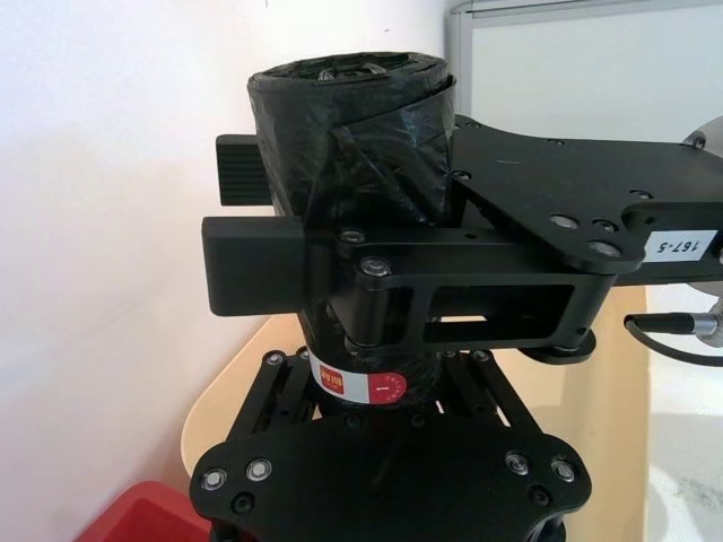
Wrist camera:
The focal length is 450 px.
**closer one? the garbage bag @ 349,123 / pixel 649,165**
The garbage bag @ 349,123.

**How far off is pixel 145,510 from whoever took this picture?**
23.3 centimetres.

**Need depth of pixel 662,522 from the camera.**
28.1 centimetres.

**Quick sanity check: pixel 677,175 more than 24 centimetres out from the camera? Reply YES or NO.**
NO.

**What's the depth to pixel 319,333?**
11.3 centimetres.

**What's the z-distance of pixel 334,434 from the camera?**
10.4 centimetres.

